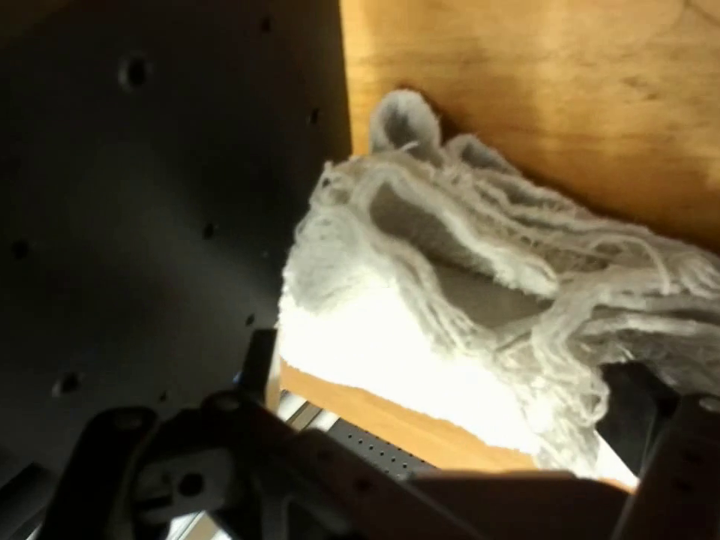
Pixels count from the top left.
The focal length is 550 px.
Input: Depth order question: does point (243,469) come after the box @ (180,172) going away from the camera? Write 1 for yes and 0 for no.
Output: 0
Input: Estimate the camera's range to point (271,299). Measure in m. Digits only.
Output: 0.192
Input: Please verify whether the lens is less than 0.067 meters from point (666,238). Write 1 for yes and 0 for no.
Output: 0
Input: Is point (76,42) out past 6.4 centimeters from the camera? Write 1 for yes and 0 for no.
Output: 1
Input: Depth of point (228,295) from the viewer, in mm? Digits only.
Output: 168
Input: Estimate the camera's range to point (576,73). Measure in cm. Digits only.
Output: 13.4
